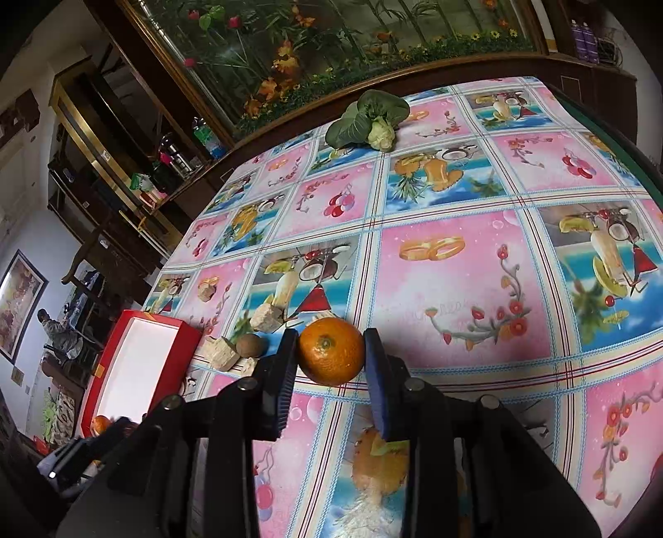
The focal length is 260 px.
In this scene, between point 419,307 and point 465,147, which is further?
point 465,147

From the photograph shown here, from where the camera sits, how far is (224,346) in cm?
20.1

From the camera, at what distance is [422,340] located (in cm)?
14.9

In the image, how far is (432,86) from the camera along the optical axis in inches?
32.68

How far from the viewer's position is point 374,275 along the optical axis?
0.661ft

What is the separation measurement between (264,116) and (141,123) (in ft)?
4.726

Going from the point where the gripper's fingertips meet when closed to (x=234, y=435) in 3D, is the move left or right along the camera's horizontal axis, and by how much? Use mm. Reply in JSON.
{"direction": "left", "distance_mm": 26}

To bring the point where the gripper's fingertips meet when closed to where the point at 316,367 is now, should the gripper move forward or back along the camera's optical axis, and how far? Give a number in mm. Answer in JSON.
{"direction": "back", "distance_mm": 26}

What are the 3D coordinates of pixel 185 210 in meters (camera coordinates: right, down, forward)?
(-1.043, -0.457, 1.604)

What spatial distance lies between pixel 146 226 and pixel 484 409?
240.7 cm

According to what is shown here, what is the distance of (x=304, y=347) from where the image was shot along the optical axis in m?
0.107

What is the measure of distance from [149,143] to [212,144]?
39.74 inches

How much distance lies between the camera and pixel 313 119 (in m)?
1.092

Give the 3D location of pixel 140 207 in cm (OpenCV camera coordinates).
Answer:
(-167.2, -58.0, 175.6)

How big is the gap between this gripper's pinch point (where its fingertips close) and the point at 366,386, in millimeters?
46

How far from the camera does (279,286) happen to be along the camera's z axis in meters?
0.251

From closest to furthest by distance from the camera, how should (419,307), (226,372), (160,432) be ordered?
(160,432), (419,307), (226,372)

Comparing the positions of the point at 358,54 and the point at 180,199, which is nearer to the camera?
the point at 358,54

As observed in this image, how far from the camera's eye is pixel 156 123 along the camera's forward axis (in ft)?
4.817

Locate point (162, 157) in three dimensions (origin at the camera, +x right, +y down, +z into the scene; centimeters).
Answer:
(-133.1, -92.7, 156.6)

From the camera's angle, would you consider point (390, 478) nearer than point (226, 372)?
Yes

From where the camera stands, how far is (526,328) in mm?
117

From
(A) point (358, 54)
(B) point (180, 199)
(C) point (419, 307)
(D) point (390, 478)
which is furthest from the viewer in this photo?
(B) point (180, 199)

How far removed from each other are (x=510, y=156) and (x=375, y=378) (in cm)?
27.7

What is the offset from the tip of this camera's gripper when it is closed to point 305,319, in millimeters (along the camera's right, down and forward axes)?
(-20, 2, 78)

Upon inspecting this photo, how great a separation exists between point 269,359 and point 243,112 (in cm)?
154.5

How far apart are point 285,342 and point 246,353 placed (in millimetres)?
107
